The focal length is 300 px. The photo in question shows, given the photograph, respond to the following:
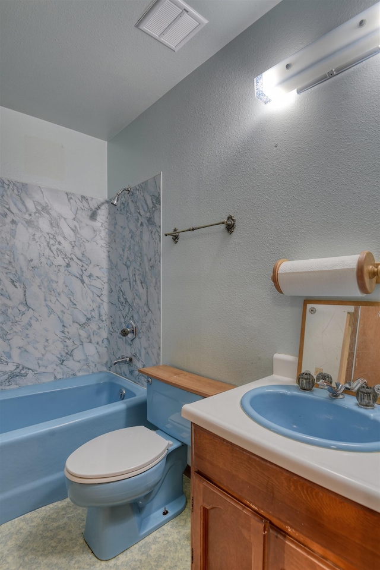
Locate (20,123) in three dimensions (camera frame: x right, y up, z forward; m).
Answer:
(-1.28, 1.22, 2.29)

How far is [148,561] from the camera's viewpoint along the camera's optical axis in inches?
52.9

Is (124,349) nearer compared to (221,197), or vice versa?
(221,197)

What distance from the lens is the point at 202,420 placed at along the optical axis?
94 cm

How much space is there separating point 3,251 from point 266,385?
6.81ft

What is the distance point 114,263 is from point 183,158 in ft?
3.83

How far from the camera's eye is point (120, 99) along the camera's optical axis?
2.11 m

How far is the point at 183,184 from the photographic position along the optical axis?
1.90 meters

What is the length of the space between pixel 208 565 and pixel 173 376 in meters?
0.87

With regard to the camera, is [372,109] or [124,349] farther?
[124,349]

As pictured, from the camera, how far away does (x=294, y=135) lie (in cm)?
130

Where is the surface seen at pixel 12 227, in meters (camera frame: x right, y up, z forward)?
(-1.33, 0.43, 2.28)

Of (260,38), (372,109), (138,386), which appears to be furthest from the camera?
(138,386)

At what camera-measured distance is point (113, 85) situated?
6.43ft

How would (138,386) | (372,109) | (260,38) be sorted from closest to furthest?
(372,109)
(260,38)
(138,386)

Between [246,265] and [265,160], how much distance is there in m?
0.50

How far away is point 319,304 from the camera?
120 centimetres

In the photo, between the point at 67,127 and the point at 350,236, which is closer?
the point at 350,236

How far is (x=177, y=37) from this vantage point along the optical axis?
155 cm

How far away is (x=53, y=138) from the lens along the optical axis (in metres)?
2.44

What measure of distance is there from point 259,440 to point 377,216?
2.73 feet

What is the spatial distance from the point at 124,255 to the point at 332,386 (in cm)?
193

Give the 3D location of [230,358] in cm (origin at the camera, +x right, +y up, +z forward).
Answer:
(21, -38, 158)
